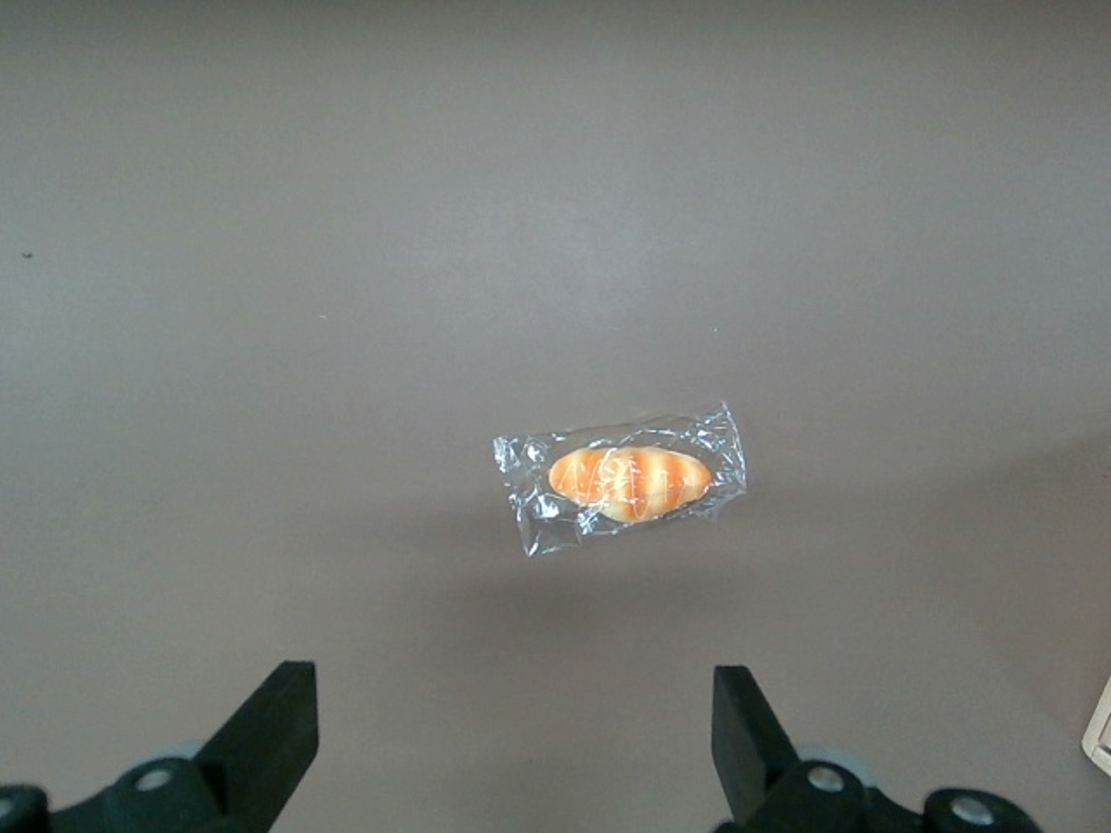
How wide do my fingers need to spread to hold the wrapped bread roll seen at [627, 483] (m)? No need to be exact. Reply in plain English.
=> A grasp on the wrapped bread roll seen at [627, 483] requires a jaw opening of about 0.06 metres.
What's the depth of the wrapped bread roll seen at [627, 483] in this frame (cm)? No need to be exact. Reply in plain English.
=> Along the camera's viewing axis, the wrapped bread roll seen at [627, 483] is 55 centimetres out.
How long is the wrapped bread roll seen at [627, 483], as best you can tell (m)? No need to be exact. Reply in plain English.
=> The maximum extent of the wrapped bread roll seen at [627, 483] is roughly 0.13 metres.
